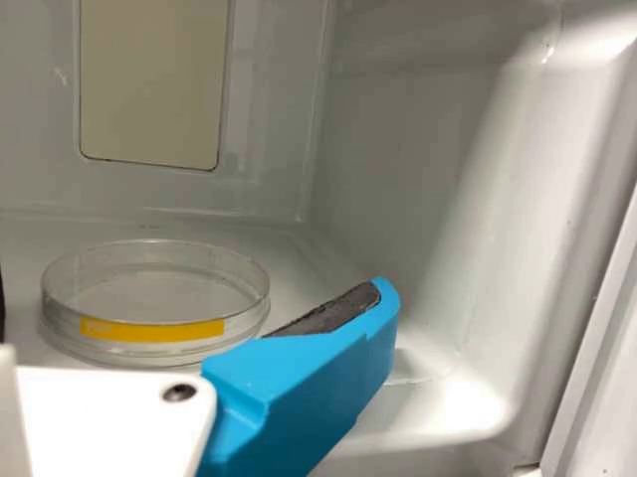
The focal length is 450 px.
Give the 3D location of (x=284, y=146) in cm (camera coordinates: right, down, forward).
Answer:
(-2.6, -7.1, 34.7)

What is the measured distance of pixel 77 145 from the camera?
1.033ft

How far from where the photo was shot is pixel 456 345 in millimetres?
174

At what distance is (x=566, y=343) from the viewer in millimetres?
141

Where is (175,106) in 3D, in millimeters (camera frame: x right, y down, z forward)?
(-102, -93, 321)

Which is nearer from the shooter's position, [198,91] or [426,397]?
[426,397]

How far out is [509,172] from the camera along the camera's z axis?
157 millimetres

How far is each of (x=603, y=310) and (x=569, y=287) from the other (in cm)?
1.1

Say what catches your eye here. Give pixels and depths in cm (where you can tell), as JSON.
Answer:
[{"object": "yellow label", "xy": [154, 331], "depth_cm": 14.9}, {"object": "petri dish", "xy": [154, 298]}]

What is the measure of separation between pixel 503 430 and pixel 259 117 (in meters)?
0.265

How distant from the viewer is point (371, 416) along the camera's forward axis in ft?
0.469

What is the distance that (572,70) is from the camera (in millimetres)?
135

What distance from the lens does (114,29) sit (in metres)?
0.296

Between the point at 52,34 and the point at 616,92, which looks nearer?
the point at 616,92

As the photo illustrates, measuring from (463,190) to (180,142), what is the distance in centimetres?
22.4

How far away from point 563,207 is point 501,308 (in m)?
0.041

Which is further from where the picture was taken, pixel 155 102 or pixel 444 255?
pixel 155 102

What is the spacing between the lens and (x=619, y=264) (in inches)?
5.06
